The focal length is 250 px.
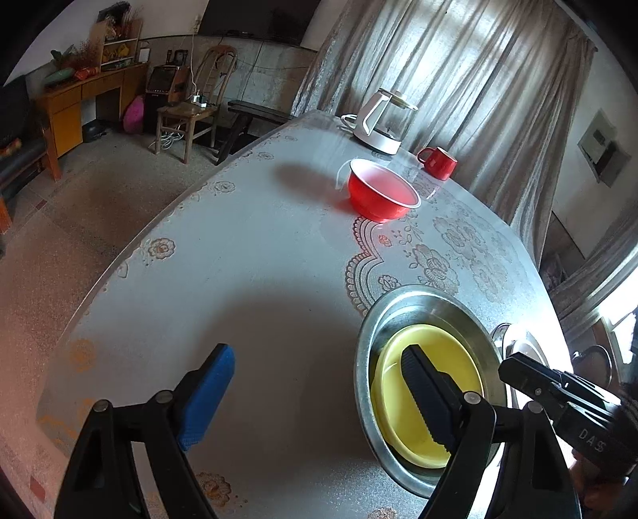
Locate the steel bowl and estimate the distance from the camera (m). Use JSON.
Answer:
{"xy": [369, 331], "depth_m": 0.150}

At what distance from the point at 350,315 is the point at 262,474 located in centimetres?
15.5

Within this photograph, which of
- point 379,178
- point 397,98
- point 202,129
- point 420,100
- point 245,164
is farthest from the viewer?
point 202,129

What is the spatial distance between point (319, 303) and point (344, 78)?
73.34 inches

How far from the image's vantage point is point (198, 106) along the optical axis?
57.02 inches

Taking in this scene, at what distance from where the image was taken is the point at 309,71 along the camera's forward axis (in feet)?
4.338

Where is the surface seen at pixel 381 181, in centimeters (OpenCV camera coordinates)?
(10.5, -15.8, 36.6)

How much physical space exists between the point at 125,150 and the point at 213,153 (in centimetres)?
86.7

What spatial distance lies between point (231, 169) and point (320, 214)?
0.141 metres

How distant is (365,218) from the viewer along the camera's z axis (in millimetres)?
337

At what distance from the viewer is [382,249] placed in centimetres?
30.4

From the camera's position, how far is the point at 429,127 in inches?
56.90

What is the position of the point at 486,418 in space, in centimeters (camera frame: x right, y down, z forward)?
(5.5, 4.5, 5.6)

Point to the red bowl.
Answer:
(381, 192)

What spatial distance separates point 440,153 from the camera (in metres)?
0.608

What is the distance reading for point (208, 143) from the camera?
182.8cm

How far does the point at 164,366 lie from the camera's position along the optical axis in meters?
0.138

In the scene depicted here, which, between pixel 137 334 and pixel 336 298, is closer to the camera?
pixel 137 334

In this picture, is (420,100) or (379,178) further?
(420,100)
